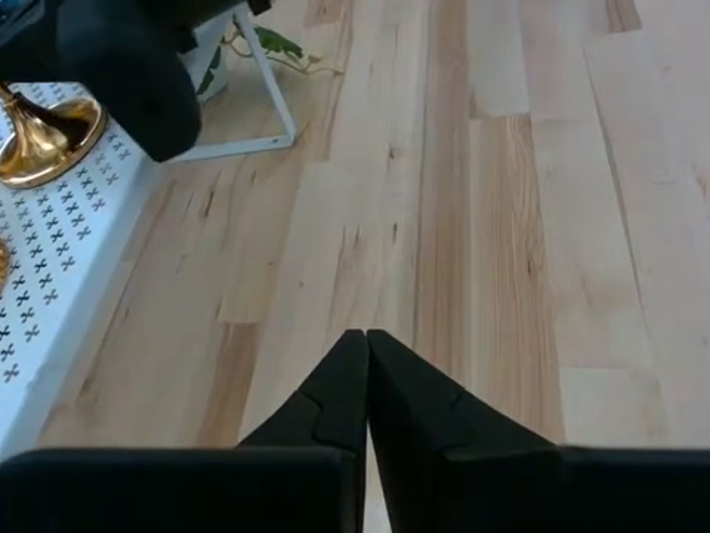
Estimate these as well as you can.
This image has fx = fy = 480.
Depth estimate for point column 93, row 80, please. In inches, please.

7.2 in.

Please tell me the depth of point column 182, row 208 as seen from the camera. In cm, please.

44.1 cm.

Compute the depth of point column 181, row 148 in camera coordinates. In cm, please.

21.2 cm.

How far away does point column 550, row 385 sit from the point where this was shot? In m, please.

0.270 m.

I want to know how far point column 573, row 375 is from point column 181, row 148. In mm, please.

236 mm.

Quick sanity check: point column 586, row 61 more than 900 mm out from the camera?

No.

